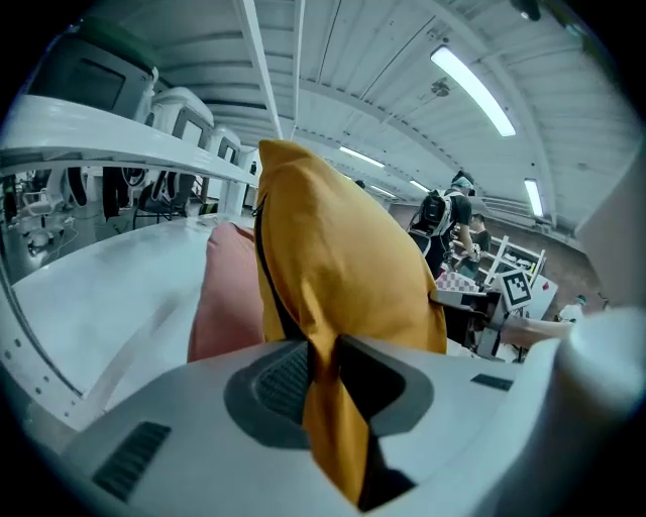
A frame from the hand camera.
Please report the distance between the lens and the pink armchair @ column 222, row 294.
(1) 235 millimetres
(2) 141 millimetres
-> 1
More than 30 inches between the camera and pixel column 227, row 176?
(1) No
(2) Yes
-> 1
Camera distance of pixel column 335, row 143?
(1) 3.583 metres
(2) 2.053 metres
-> 1
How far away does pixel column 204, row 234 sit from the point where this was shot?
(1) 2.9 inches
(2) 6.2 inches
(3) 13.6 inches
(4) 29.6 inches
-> 4
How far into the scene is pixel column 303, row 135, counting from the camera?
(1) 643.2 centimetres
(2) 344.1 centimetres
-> 2
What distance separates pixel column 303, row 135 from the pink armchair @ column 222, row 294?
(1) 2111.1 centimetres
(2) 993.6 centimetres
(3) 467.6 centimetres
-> 3
